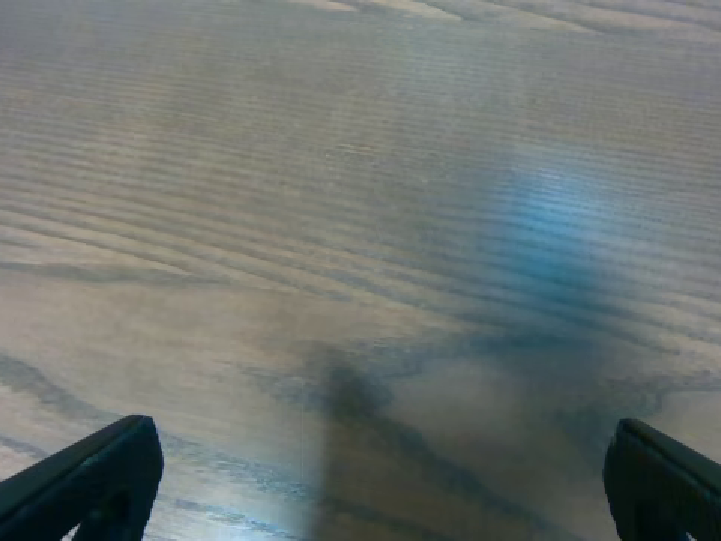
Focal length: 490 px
- Estimate how far from the lens the surface at (41, 471) is. Tell me briefly.
- Depth: 71 millimeters.
- Farther one, the surface at (159, 459) or the surface at (15, 78)? Tell me briefly.
- The surface at (15, 78) is further away.
- From this vantage point, how far off is the surface at (616, 307)? Tell me briefly.
- It's 194 millimeters away.
- Order the surface at (521, 29) and the surface at (466, 376) by distance to the camera: which is closest? Tell me briefly.
- That would be the surface at (466, 376).
- how far is the surface at (41, 471) from the surface at (466, 376) in real life
Tell me briefly.
- I get 146 millimeters.
- Determine the distance from the surface at (616, 307) to the surface at (159, 459). Tell me briefly.
- Roughly 174 millimeters in a straight line.
- Q: distance between the surface at (15, 78) and the surface at (521, 29)? Tell me briefly.
- Approximately 287 millimeters.
- What is the distance between the camera and the surface at (640, 451)? Tell me briefly.
- The surface at (640, 451) sits about 81 millimeters away.
